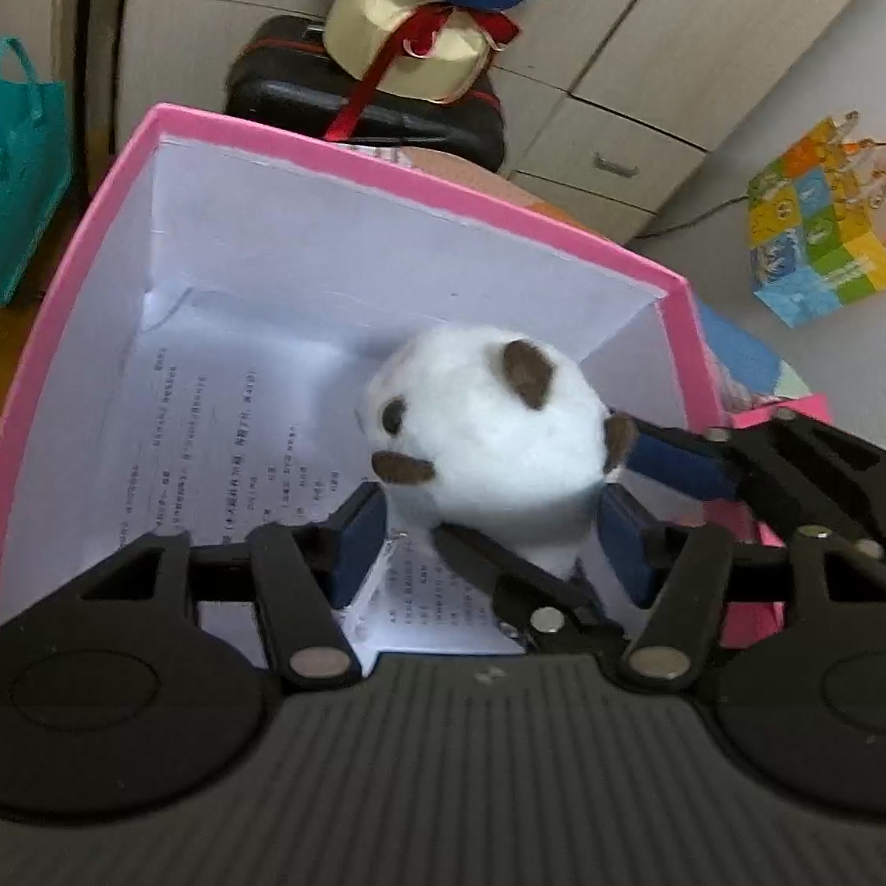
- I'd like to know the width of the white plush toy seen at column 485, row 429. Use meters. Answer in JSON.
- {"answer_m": 0.068}
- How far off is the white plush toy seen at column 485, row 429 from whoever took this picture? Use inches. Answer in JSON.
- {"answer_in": 5.4}
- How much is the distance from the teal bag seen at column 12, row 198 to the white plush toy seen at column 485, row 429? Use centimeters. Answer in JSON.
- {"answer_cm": 77.8}
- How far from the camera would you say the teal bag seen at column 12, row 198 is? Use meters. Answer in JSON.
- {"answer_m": 0.547}
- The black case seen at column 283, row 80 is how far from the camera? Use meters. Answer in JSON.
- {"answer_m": 0.566}
